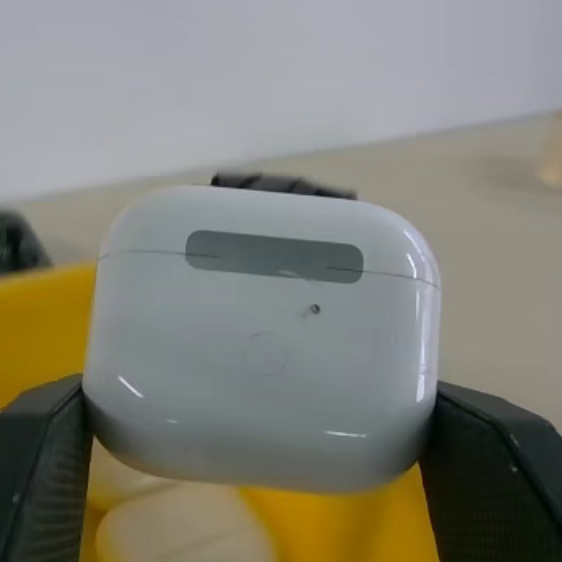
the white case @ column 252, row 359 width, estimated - 2.0 inches
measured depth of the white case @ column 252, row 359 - 3.5 inches
